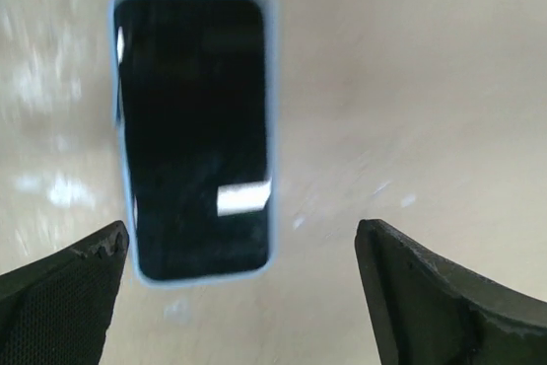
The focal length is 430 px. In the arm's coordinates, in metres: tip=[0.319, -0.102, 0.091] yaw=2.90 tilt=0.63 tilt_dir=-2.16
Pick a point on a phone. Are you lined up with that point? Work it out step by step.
Phone: at (193, 133)
Spot straight below the gripper: (222, 175)
Error right in the picture ≈ -0.014 m
Error up in the picture ≈ 0.021 m
Picture right, in the arm's axes = (cos(yaw), sin(yaw)) = (cos(2.90), sin(2.90)) = (-0.971, 0.239)
Picture up, in the arm's axes = (-sin(yaw), cos(yaw)) = (-0.239, -0.971)
Move = error right × picture right + error up × picture up = -0.014 × (-0.971, 0.239) + 0.021 × (-0.239, -0.971) = (0.009, -0.024) m
Target = tip + move = (0.319, -0.102) + (0.009, -0.024) = (0.328, -0.126) m
Length of the move = √(0.009² + (-0.024)²) = 0.026 m
Lined up (within 0.02 m)? 0.026 ≥ 0.02, so no
